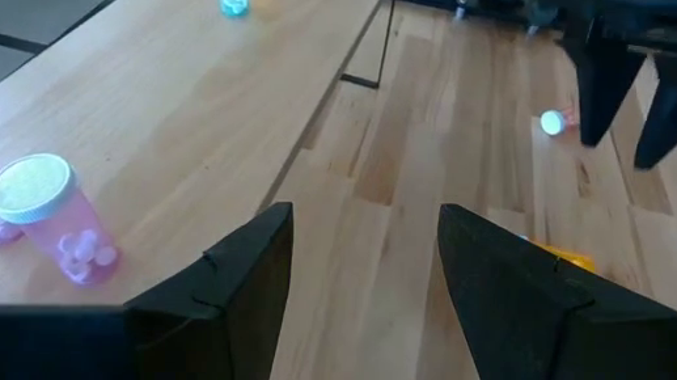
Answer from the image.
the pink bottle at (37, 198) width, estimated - 2.7 cm
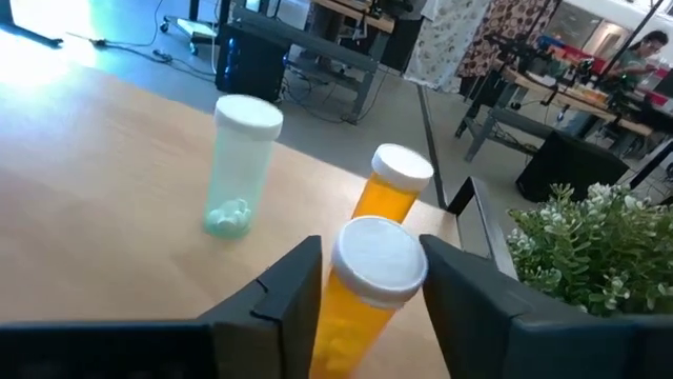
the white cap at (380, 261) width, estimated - 2.7 cm
